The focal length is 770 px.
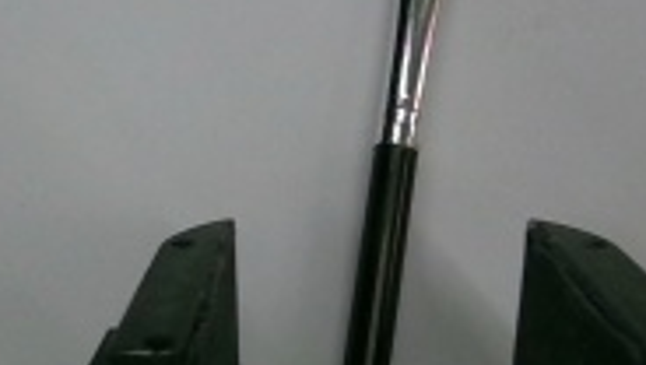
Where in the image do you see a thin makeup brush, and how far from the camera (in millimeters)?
(412, 40), 137 millimeters

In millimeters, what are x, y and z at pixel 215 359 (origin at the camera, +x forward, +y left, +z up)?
(83, 12, -20)

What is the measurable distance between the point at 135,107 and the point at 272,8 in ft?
0.098

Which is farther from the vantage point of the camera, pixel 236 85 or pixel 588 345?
pixel 236 85

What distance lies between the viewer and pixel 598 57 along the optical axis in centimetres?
13.9

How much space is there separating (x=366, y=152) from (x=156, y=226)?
3.7 centimetres

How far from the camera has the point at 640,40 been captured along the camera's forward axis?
140mm

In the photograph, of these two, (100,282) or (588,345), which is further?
(100,282)

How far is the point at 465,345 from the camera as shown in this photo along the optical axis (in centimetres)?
12.3

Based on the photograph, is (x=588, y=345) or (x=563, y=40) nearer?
(x=588, y=345)

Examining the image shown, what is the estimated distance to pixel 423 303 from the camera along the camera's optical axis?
0.408ft

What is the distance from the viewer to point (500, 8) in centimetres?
14.0

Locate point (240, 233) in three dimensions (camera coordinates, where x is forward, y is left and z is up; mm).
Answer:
(126, 14, -9)

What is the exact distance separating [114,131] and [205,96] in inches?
0.65

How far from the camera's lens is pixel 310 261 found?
0.410ft

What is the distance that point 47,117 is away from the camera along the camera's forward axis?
12.9 centimetres

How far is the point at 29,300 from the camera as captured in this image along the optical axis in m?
0.120
